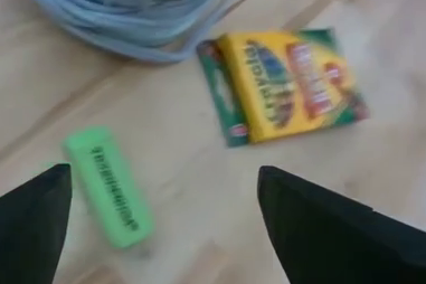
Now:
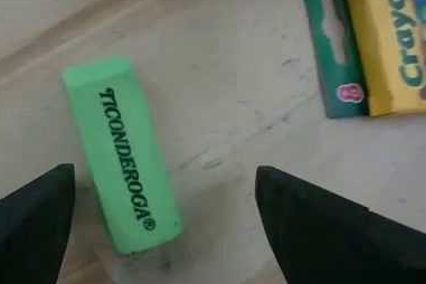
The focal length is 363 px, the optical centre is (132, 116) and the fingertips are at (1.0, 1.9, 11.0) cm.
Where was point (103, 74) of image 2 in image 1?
[92, 139]
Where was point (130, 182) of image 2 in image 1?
[118, 203]
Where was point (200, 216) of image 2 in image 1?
[161, 219]
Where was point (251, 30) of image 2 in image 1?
[175, 98]
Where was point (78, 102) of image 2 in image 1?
[80, 158]
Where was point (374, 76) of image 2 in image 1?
[251, 118]
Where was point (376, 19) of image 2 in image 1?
[247, 83]
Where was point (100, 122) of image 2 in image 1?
[94, 169]
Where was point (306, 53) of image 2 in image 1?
[210, 108]
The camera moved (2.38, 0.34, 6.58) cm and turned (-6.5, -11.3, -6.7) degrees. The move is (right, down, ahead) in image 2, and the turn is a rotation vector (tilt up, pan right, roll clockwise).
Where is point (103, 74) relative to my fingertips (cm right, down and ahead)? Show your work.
In image 1: (92, 139)
Lens distortion: small
Corrected for the turn = (92, 139) rotated by (6.5, 11.3, 6.7) degrees = (164, 97)
Shift in x = 164 − 103 = 61 px
Pixels from centre = 164 − 132 = 32 px
Depth = (focal length × move right − pixels from centre × move ahead) ÷ shift = (363 × 2.38 − 32 × 6.58) ÷ 61 = (863.94 − 210.56) ÷ 61 = 653.38 ÷ 61 = 10.7 cm
Right of the camera = (x − centre x) × depth ÷ focal length = (103 − 132) × 10.7 ÷ 363 = -0.9 cm
Down from the camera = (y − centre y) × depth ÷ focal length = (74 − 116) × 10.7 ÷ 363 = -1.2 cm
Offset = (right, down, depth) − fingertips = (-0.9, -1.2, 10.7) − (1.0, 1.9, 11.0) = (-1.9, -3.1, -0.3) cm
Would closing now pinch that exact spot? no
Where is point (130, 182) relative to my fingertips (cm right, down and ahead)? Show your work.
In image 1: (118, 203)
Lens distortion: small
Corrected for the turn = (118, 203) rotated by (6.5, 11.3, 6.7) degrees = (182, 163)
Shift in x = 182 − 130 = 52 px
Pixels from centre = 182 − 132 = 50 px
Depth = (focal length × move right − pixels from centre × move ahead) ÷ shift = (363 × 2.38 − 50 × 6.58) ÷ 52 = (863.94 − 329) ÷ 52 = 534.94 ÷ 52 = 10.3 cm
Right of the camera = (x − centre x) × depth ÷ focal length = (130 − 132) × 10.3 ÷ 363 = -0.1 cm
Down from the camera = (y − centre y) × depth ÷ focal length = (182 − 116) × 10.3 ÷ 363 = 1.9 cm
Offset = (right, down, depth) − fingertips = (-0.1, 1.9, 10.3) − (1.0, 1.9, 11.0) = (-1.1, 0.0, -0.7) cm
Would closing now pinch that exact spot? yes
